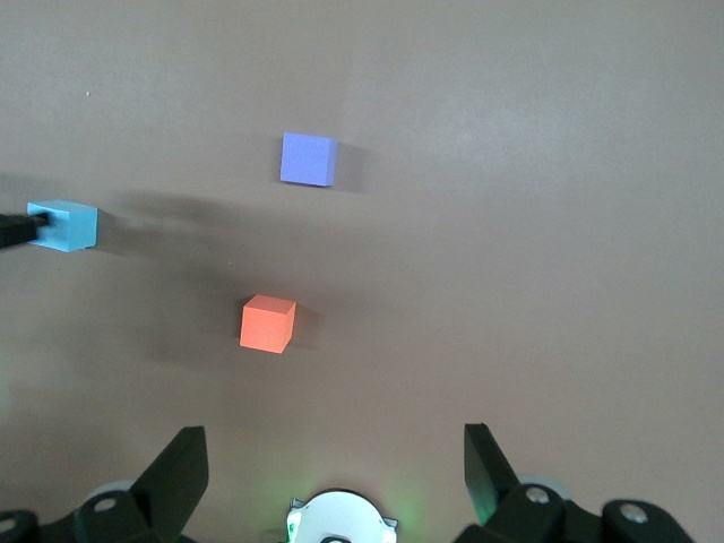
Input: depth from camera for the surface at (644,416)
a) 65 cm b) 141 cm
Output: a)
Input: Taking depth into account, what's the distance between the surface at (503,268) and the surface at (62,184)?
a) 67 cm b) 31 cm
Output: a)
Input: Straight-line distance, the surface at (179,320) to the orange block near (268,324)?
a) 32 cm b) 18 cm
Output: b)
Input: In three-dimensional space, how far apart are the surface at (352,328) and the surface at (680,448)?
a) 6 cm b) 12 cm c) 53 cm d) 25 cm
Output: c)
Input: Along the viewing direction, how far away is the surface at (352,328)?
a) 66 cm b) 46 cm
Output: a)
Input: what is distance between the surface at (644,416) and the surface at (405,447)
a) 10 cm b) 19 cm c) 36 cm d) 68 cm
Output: c)
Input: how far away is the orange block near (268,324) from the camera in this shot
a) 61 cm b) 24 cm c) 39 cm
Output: a)
